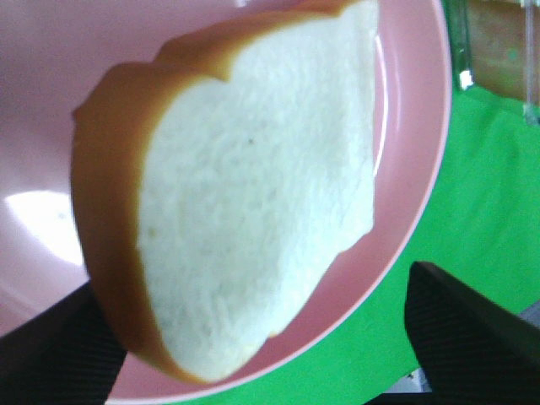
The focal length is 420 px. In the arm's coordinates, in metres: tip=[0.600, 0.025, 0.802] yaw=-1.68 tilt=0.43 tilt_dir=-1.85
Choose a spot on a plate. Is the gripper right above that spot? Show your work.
Plate: pixel (59, 45)
Going straight down, the gripper lands at: (201, 198)
Gap right in the image ≈ -0.043 m
Gap up in the image ≈ 0.062 m
Image right, in the arm's axes = (cos(yaw), sin(yaw)) = (cos(-1.68), sin(-1.68)) = (-0.109, -0.994)
Image up, in the arm's axes = (-sin(yaw), cos(yaw)) = (0.994, -0.109)
Move = gap right * image right + gap up * image up = -0.043 * (-0.109, -0.994) + 0.062 * (0.994, -0.109) = (0.066, 0.036) m
Goal = tip + move = (0.600, 0.025) + (0.066, 0.036) = (0.666, 0.061) m
Length of the move = sqrt(0.066^2 + 0.036^2) = 0.075 m
Lined up (within 0.02 m)? 0.075 >= 0.02, so no
